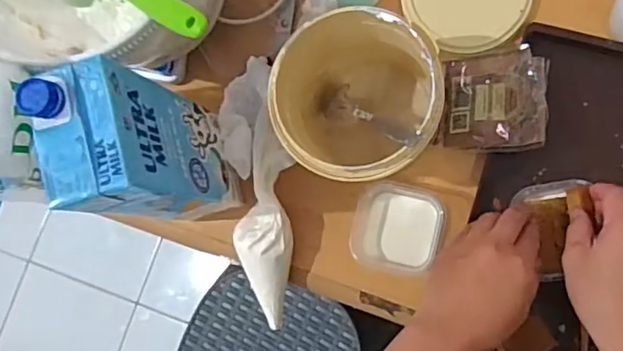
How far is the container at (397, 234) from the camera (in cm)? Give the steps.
Opposite edges: (353, 219), (441, 240)
True size parallel to the image plane ≈ 8.2 cm
Apparent size = √((441 − 353)² + (240 − 219)²) = 90 px
Focal length ≈ 570 px
Distance from the camera = focal length × true size ÷ apparent size = 570 × 8.2 ÷ 90 = 51.9 cm
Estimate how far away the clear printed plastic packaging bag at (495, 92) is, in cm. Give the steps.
Opposite edges: (504, 49), (504, 151)
True size parallel to the image plane ≈ 9.3 cm
Apparent size = 151 − 49 = 102 px
Distance from the camera = focal length × true size ÷ apparent size = 570 × 9.3 ÷ 102 = 52.0 cm
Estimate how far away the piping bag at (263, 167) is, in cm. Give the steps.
Opposite edges: (245, 69), (279, 328)
True size parallel to the image plane ≈ 24.5 cm
Apparent size = √((279 − 245)² + (328 − 69)²) = 261 px
Distance from the camera = focal length × true size ÷ apparent size = 570 × 24.5 ÷ 261 = 53.5 cm
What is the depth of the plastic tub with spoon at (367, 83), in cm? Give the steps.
Opposite edges: (267, 94), (444, 94)
True size parallel to the image plane ≈ 15.0 cm
Apparent size = 444 − 267 = 177 px
Distance from the camera = focal length × true size ÷ apparent size = 570 × 15.0 ÷ 177 = 48.3 cm
